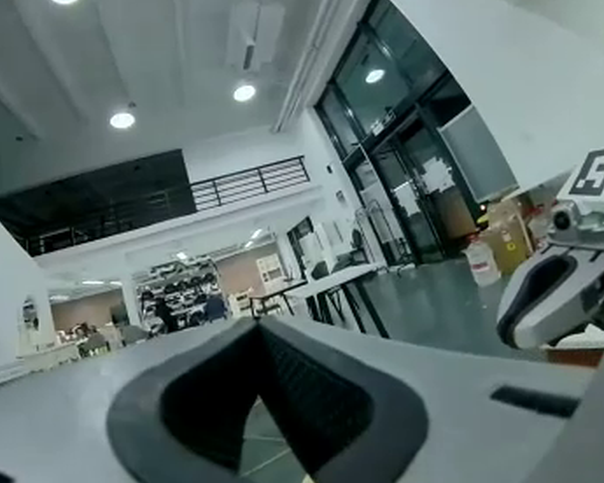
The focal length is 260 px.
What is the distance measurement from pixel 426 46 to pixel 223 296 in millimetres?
6442

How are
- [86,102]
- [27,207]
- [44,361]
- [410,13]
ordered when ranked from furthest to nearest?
[27,207], [86,102], [410,13], [44,361]

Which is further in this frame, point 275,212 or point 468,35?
point 275,212

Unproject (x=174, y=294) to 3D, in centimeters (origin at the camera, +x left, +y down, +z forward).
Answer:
(293.5, 135.2, 579.7)

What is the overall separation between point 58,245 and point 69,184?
192.6cm

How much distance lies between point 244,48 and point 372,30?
2607 millimetres

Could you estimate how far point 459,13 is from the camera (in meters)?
2.358

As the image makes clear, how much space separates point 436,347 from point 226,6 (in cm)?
595.5

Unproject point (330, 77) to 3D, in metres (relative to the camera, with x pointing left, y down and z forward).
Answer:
(-0.793, -3.821, 5.537)

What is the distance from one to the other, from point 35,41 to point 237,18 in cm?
405.2

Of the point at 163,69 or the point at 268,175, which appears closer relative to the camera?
the point at 163,69

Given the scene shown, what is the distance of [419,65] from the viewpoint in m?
3.689

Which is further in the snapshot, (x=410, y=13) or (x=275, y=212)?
(x=275, y=212)

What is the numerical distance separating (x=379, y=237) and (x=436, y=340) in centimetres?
427.7

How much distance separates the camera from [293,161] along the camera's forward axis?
23.473ft

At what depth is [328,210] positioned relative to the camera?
7324 millimetres

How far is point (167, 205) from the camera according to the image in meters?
6.298

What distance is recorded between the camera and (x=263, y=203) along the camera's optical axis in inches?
260.03

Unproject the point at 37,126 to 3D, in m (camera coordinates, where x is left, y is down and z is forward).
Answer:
(6.736, -2.674, 4.253)

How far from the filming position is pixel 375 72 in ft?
14.721

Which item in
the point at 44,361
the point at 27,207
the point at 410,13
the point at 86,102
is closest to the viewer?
the point at 44,361

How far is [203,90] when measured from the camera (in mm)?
5568

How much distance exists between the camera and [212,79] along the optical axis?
5.354 meters
